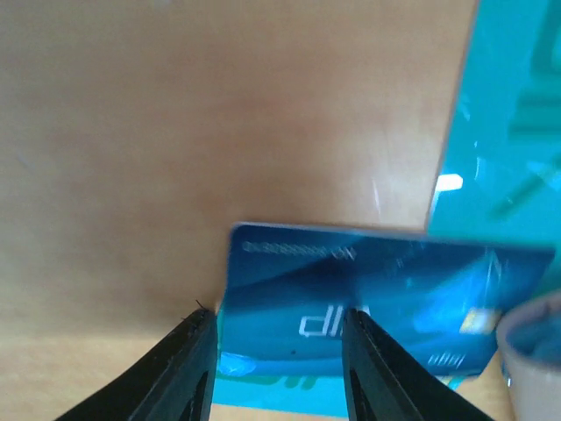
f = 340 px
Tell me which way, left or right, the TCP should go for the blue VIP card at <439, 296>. right
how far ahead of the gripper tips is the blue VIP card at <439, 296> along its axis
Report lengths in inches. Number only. 0.2
